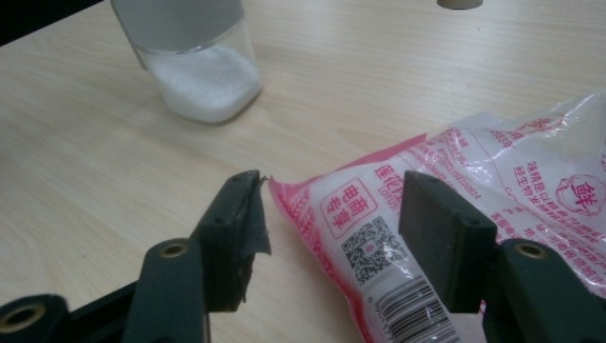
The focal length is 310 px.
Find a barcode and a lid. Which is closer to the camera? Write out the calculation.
Barcode: pixel (409, 307), depth ≈ 10.2 cm
Lid: pixel (169, 25), depth ≈ 19.5 cm
Comparison: 10.2 < 19.5
Closer to the camera: barcode
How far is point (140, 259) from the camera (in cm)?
18.4
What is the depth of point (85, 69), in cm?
36.3
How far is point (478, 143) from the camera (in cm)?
15.0
